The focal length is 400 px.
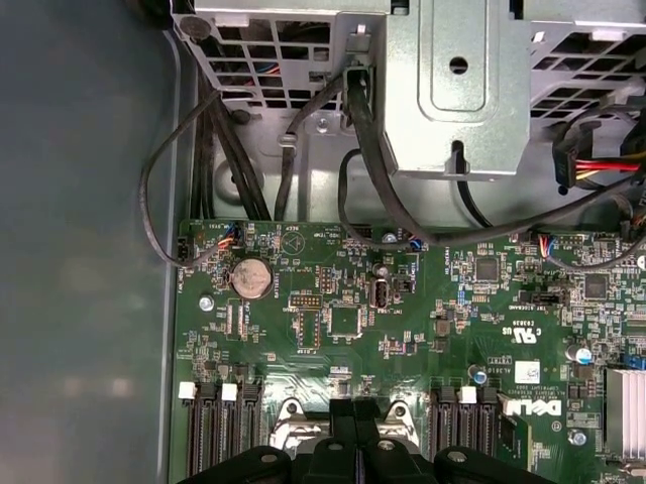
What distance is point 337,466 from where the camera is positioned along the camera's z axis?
9.4 centimetres

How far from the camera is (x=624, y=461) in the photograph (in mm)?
205

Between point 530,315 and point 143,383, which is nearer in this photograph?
point 143,383

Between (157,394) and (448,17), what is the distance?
0.668 feet

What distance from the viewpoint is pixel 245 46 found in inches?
6.17

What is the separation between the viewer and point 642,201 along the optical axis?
213 millimetres

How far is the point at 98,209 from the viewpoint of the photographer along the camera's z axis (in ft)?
0.455

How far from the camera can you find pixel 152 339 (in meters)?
0.188

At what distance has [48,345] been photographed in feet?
0.377

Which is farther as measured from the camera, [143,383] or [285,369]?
[285,369]

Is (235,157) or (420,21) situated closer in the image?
(420,21)

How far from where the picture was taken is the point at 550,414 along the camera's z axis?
0.678ft

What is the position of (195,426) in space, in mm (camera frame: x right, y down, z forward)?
(-65, 90, 200)

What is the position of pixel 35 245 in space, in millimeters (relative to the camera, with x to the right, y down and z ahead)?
(-78, -1, 108)

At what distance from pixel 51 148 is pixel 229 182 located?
117 mm

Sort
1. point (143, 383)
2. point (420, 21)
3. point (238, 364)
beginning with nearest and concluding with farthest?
point (420, 21)
point (143, 383)
point (238, 364)

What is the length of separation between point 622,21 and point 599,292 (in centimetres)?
13.3

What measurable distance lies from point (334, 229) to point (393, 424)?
0.103 meters

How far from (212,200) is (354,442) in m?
0.159

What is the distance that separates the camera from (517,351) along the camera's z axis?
20.8 cm

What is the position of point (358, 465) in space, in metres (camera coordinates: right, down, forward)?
(0.009, 0.058, 0.105)

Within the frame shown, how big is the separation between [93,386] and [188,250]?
0.259ft

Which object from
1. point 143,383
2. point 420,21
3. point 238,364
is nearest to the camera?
point 420,21
